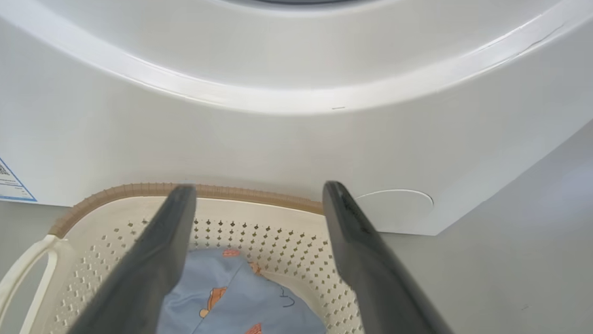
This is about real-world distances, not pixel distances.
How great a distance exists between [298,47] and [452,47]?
0.108 meters

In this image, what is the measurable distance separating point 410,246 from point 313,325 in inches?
7.66

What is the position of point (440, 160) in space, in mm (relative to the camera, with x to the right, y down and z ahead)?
(136, -7, 319)

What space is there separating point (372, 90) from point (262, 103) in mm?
85

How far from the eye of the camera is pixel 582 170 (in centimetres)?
63.5

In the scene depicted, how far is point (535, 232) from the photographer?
1.753 feet

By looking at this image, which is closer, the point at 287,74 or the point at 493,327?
the point at 287,74

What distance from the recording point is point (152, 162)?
29.3cm

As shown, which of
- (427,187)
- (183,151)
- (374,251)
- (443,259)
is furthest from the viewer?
(443,259)

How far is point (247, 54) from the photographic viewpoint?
0.734ft

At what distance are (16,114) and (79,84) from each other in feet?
0.234

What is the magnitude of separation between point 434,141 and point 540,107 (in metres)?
0.082

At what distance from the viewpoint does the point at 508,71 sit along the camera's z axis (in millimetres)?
229

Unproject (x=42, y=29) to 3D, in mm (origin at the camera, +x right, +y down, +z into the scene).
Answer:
(-158, -85, 178)

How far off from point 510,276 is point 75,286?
1.730ft

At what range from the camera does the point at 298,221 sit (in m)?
0.326

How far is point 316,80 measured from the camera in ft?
0.803

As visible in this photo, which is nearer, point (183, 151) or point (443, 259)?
point (183, 151)

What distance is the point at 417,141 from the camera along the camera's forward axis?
29.2 centimetres

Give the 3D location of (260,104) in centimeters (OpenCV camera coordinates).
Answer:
(-2.8, -4.8, 24.7)

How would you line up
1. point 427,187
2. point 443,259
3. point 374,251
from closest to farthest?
point 374,251, point 427,187, point 443,259

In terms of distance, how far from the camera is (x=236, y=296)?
1.020 ft

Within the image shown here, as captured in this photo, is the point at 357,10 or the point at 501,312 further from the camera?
the point at 501,312
